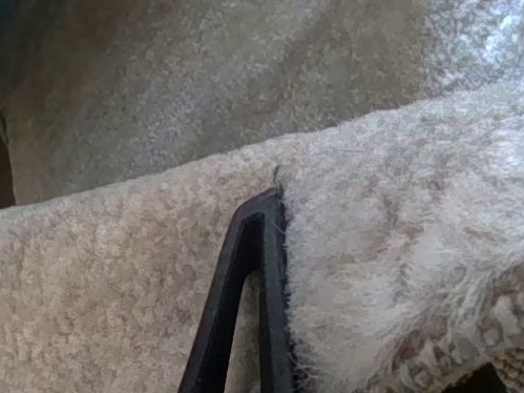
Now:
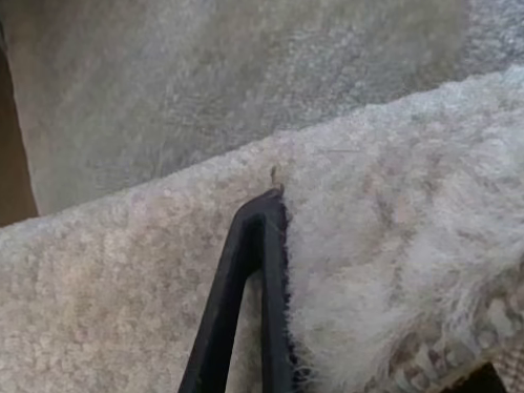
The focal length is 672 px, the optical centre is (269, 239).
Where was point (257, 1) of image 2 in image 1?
[240, 127]
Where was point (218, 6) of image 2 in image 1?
[204, 128]
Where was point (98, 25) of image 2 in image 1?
[93, 131]
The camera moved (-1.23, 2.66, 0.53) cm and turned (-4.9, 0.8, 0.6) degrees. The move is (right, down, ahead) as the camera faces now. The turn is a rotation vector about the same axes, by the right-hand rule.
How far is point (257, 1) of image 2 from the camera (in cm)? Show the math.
Match in image 1: (240, 127)
Lens distortion: small
With the camera's turn undone = (240, 127) rotated by (4.9, -0.8, -0.6) degrees = (228, 67)
Parallax in y = 67 - 1 = 66 px
Pixels from centre = 67 - 239 = -172 px
Depth = (focal length * move down - pixels from centre * move ahead) / parallax = (672 * 2.66 - (-172) * 0.53) / 66 = (1787.52 - (-91.16)) / 66 = 1878.68 / 66 = 28.5 cm
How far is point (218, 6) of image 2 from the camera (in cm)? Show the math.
Match in image 1: (204, 128)
Lens distortion: small
With the camera's turn undone = (204, 128) rotated by (4.9, -0.8, -0.6) degrees = (192, 69)
Parallax in y = 69 - 6 = 63 px
Pixels from centre = 69 - 239 = -170 px
Depth = (focal length * move down - pixels from centre * move ahead) / parallax = (672 * 2.66 - (-170) * 0.53) / 63 = (1787.52 - (-90.1)) / 63 = 1877.62 / 63 = 29.8 cm
